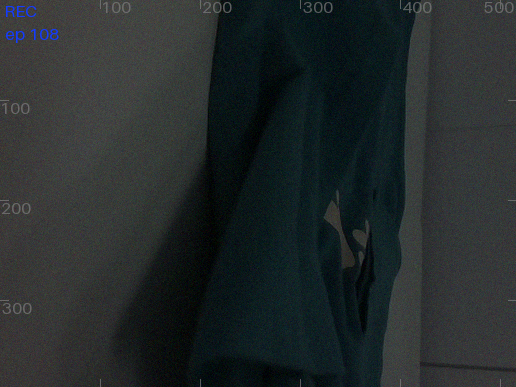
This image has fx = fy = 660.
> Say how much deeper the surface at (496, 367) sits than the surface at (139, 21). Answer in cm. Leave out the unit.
71.8
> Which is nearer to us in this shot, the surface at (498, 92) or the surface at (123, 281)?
surface at (123, 281)
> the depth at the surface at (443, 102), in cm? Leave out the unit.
111.3
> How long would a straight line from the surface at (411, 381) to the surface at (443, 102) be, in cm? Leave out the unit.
49.5
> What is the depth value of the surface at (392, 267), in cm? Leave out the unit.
51.4
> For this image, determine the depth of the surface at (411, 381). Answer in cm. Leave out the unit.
82.0
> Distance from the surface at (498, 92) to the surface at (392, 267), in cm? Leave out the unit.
68.1
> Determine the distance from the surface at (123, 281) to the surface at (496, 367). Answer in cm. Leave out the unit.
84.1
